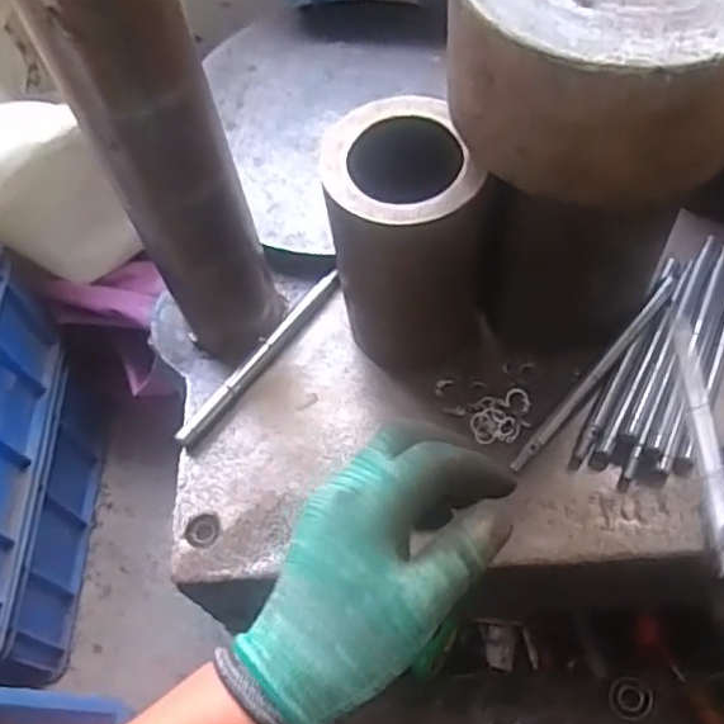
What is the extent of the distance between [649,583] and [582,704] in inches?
6.02

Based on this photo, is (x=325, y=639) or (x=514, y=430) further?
(x=514, y=430)

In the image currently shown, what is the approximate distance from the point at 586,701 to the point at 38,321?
29.27 inches

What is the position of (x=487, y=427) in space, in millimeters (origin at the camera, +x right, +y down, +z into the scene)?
(80, 44, 444)

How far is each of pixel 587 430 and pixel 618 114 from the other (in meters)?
0.197

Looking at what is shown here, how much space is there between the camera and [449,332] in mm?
458

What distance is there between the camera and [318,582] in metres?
0.295

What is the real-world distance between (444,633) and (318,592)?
0.495m

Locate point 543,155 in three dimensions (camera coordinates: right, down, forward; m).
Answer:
(0.080, -0.086, 0.328)

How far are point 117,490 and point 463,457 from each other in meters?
0.727

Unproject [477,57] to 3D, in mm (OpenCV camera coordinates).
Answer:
(50, -122, 323)

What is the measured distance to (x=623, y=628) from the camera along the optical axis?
2.372 ft

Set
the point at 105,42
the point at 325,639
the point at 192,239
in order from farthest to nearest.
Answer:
1. the point at 192,239
2. the point at 105,42
3. the point at 325,639

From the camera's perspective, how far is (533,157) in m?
0.332

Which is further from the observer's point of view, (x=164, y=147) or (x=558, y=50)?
(x=164, y=147)

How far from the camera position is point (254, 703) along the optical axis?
0.280 m

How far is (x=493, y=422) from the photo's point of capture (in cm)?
44.5

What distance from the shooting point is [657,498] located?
41.0 centimetres

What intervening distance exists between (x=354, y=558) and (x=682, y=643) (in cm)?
58.4

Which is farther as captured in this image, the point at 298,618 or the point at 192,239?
the point at 192,239

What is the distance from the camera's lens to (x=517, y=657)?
74.9cm

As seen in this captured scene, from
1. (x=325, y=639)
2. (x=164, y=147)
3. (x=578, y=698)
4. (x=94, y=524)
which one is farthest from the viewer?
(x=94, y=524)

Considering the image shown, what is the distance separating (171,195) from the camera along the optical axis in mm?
390
